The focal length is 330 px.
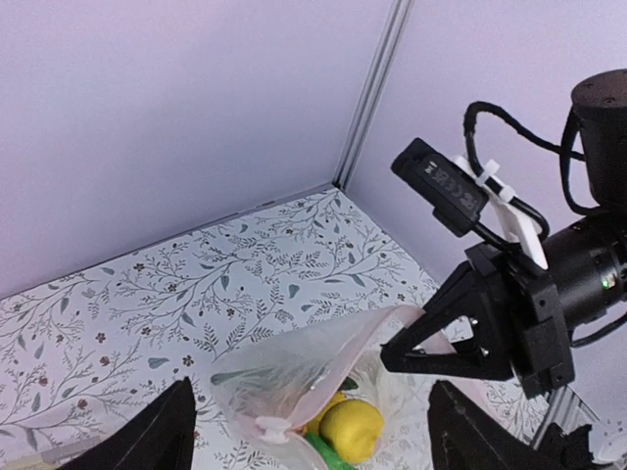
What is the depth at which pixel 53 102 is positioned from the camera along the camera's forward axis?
0.307 metres

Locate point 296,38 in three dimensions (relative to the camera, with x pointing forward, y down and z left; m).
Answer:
(0.487, -0.315, 0.024)

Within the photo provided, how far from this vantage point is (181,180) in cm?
53.8

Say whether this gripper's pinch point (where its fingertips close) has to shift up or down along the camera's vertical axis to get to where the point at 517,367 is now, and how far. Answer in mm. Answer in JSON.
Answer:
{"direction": "down", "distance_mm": 20}

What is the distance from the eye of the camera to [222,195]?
631mm

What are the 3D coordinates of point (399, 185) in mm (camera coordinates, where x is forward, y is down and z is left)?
(739, -103, -201)

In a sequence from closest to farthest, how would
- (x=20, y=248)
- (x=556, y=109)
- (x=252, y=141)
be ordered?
1. (x=20, y=248)
2. (x=556, y=109)
3. (x=252, y=141)

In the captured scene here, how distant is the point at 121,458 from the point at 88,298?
0.519 meters

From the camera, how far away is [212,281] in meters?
0.542

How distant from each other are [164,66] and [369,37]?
409mm

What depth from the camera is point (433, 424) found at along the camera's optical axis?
3.40 inches

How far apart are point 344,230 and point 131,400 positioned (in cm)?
52.1

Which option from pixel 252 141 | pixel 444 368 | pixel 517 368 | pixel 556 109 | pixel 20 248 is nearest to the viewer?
pixel 517 368

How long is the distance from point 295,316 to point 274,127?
34.2 centimetres

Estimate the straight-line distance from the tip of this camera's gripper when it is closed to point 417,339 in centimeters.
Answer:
10.6

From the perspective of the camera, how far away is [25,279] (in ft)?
1.373

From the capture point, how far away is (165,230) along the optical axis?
1.918ft

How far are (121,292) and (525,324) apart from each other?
21.32 inches

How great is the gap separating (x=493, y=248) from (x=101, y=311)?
0.527m

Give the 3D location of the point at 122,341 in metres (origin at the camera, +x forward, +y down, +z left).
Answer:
(0.424, 0.164, 0.279)

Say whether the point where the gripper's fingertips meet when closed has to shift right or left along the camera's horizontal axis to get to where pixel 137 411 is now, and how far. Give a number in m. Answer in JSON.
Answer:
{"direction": "left", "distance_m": 0.232}

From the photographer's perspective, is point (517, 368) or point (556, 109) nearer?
point (517, 368)

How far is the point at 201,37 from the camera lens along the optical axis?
0.389m

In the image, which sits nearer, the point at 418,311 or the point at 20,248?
the point at 418,311

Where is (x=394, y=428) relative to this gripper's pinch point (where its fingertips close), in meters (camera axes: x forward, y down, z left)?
(0.334, 0.243, -0.124)

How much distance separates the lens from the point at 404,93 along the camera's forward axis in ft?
2.120

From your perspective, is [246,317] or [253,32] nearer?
[253,32]
